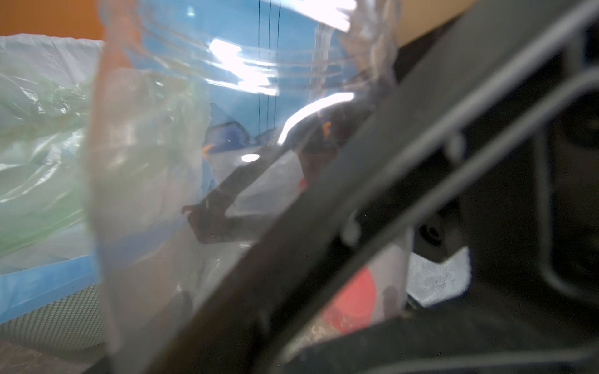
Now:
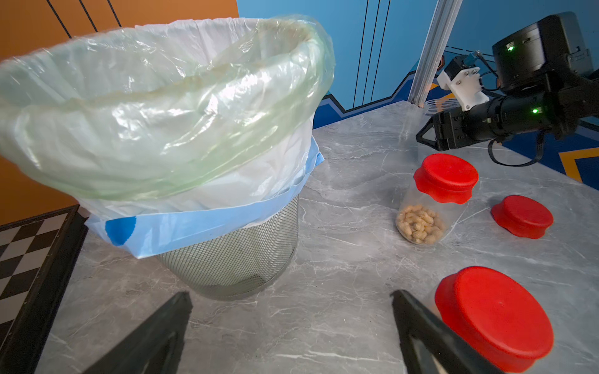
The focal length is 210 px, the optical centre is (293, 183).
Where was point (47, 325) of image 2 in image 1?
out of view
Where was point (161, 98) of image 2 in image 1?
out of view
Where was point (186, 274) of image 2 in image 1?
[47, 343]
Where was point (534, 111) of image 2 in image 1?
moved
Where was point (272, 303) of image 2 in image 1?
hidden
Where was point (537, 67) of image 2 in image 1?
moved
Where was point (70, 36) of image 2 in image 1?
out of view
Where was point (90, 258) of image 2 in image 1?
out of view
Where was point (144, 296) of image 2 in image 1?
out of view
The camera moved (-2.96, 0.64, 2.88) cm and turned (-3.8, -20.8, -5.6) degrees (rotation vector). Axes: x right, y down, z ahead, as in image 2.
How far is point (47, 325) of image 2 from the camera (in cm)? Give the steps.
Match in image 1: out of view, so can't triangulate
Depth ≈ 29.2 cm
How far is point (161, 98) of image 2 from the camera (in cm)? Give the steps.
Match in image 1: out of view, so can't triangulate
Depth ≈ 9.5 cm
